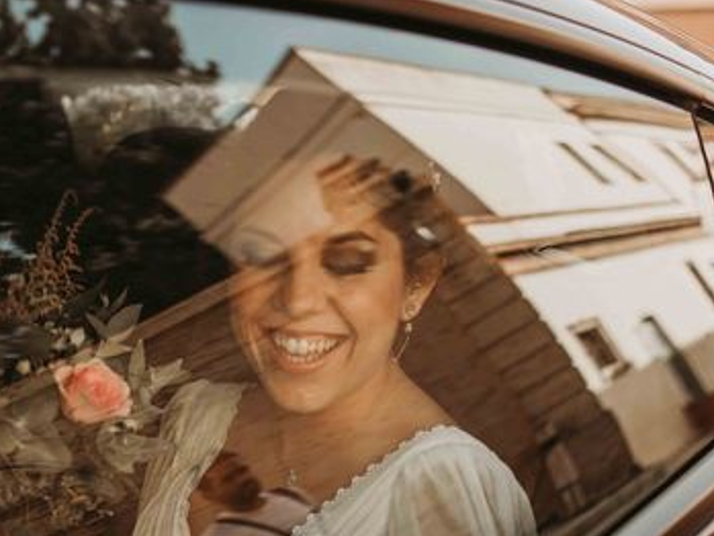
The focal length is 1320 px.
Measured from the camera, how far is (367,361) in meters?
1.18

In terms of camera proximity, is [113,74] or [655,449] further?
[655,449]

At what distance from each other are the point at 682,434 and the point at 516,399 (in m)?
0.22

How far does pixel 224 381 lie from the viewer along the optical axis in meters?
1.09

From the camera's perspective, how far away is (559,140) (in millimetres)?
1291

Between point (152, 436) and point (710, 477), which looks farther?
point (710, 477)

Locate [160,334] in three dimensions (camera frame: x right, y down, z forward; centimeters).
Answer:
(-16, 5, 105)

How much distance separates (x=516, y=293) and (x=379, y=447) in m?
0.21

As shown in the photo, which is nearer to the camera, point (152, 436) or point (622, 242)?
point (152, 436)

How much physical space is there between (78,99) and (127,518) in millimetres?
324

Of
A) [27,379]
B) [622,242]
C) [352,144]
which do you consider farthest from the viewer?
[622,242]

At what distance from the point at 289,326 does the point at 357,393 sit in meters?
0.09

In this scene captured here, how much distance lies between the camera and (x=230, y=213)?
108 centimetres

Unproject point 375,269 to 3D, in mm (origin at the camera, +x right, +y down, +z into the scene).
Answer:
(16, 1, 1192)

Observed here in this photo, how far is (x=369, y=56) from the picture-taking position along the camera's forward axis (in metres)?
1.10

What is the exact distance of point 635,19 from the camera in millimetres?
1440

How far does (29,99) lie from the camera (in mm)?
954

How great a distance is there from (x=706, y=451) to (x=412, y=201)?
0.41 m

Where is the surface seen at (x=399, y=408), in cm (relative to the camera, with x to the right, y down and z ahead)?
(4, 12, 117)

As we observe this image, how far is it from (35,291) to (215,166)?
0.61 feet

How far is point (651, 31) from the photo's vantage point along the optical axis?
4.75ft

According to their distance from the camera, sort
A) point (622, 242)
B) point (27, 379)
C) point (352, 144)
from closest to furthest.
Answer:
point (27, 379) → point (352, 144) → point (622, 242)

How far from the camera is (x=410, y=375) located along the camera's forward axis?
3.90 feet
